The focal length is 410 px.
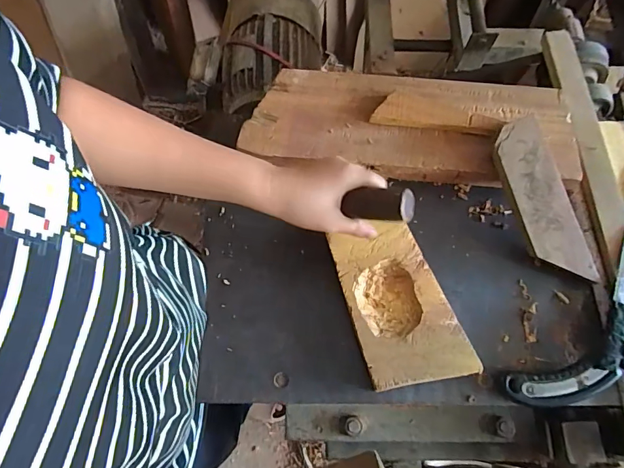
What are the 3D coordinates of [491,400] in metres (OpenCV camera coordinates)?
(0.208, 0.193, 0.480)

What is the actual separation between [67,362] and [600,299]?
568 millimetres

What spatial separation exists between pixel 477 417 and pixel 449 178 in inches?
12.24

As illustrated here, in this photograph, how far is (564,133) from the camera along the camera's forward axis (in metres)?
0.56

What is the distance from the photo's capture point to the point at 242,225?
55.4 centimetres

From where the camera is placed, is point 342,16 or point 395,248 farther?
point 342,16

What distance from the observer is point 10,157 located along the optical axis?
0.17m

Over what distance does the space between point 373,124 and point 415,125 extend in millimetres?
56

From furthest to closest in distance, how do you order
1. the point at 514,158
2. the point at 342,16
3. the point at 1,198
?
1. the point at 342,16
2. the point at 514,158
3. the point at 1,198

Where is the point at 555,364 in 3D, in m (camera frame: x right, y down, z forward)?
(0.288, 0.154, 0.490)

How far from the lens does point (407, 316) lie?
0.50 metres

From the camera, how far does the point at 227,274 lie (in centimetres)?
53.3

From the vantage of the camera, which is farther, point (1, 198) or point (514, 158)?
point (514, 158)

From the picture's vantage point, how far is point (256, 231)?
0.55m

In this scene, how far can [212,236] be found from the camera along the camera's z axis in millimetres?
547

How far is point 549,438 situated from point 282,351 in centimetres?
34.3

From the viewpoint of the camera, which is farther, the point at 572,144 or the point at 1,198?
the point at 572,144

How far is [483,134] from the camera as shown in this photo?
537 millimetres

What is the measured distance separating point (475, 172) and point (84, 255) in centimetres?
48.1

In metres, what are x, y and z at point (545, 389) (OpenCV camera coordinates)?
(0.262, 0.175, 0.465)

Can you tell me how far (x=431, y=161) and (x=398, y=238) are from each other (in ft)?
0.36

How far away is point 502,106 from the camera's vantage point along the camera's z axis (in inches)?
22.28

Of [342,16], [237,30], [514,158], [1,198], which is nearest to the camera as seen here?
[1,198]
